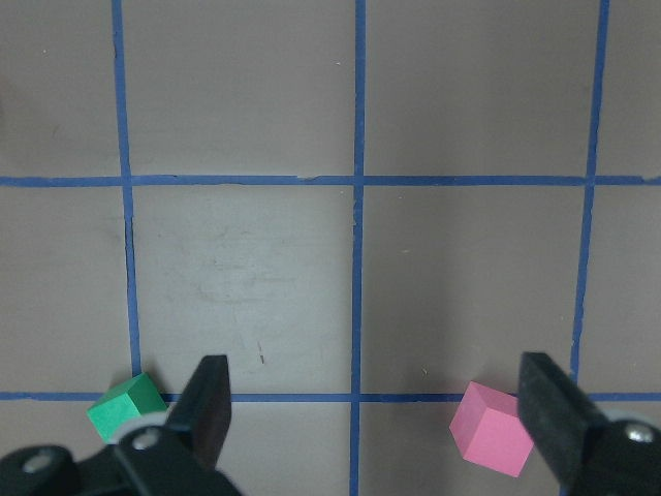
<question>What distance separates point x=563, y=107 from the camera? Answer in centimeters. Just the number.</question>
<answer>48.6</answer>
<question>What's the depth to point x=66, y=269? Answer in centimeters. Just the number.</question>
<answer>50.7</answer>
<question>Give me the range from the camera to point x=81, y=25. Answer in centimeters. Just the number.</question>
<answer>47.2</answer>
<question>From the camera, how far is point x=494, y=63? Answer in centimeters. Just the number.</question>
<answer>48.0</answer>
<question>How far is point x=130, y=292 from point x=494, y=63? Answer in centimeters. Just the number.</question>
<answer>44.2</answer>
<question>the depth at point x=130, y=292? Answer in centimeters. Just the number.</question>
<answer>51.2</answer>
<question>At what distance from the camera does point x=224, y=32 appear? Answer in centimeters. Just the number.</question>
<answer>47.4</answer>
